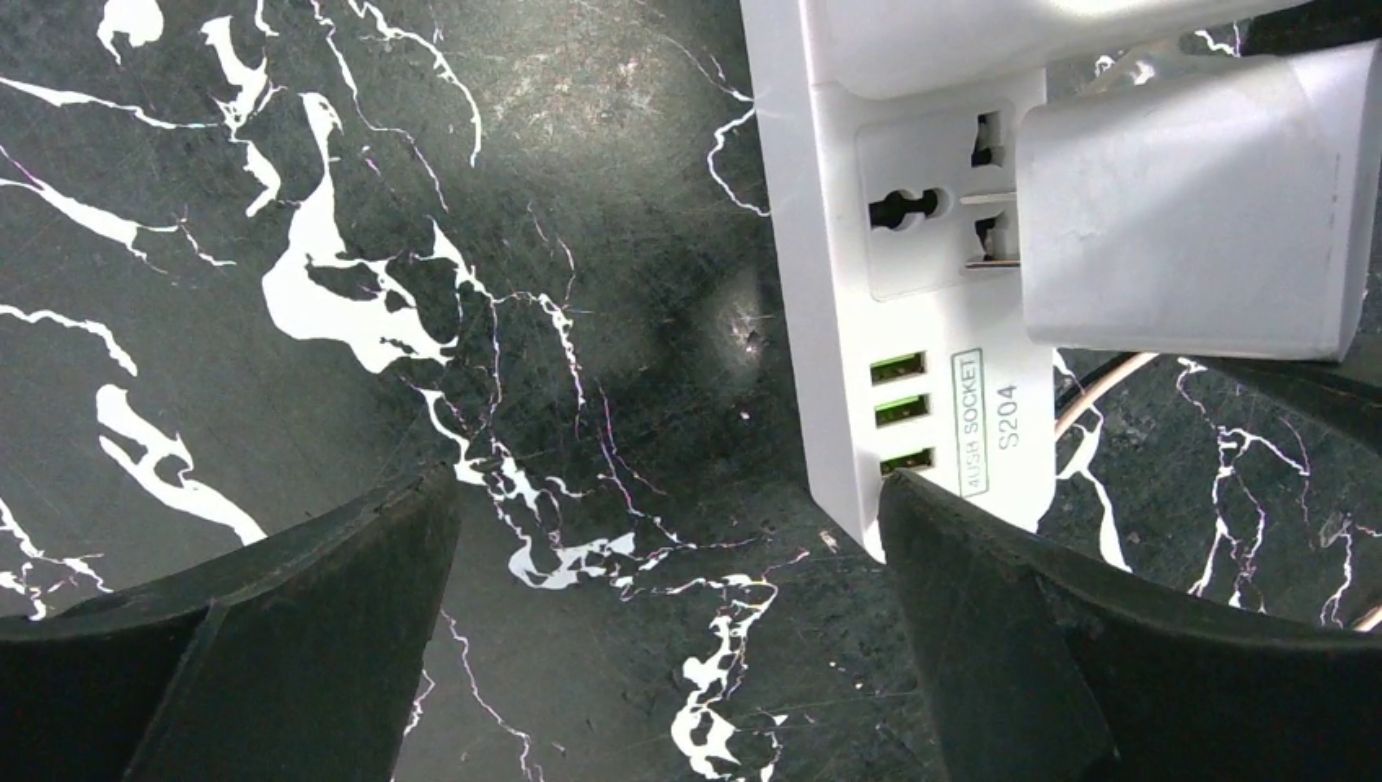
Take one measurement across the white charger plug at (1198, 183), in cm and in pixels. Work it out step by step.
Real size ~ 4.0 cm
Endpoints: (1198, 75), (1198, 354)
Apparent size = 354 - 75 = 279 px
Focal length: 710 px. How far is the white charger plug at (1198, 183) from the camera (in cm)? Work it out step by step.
Distance from the camera = focal length * real size / apparent size = 710 * 4.0 / 279 = 10.2 cm
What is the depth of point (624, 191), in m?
0.15
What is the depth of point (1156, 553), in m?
0.21
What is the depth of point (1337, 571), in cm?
23.2
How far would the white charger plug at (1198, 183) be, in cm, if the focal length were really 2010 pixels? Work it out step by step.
Distance from the camera = focal length * real size / apparent size = 2010 * 4.0 / 279 = 28.8 cm
